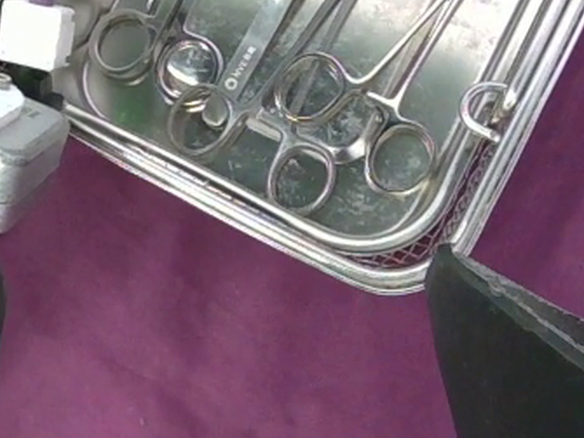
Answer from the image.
**Pixel <253, 410> from pixel <541, 30>, distance? Report lengths in cm. Just the number.**
16.2

**Distance between pixel <93, 96> and pixel <438, 205> please
Report lengths in cm. Just the number.**
14.7

**Let me know the depth of pixel <253, 410>. Report lengths in cm. Just the number.**
28.0

**Tell me the depth offset from pixel <438, 205> to pixel <93, 96>. Report lengths in cm. Just the number.**
6.5

**Quick one: depth of pixel <86, 405>? Report lengths in cm. Just the number.**
28.4

**I want to know how far pixel <27, 74> is from the camera. Report lengths in cm. Just the number.**
21.4

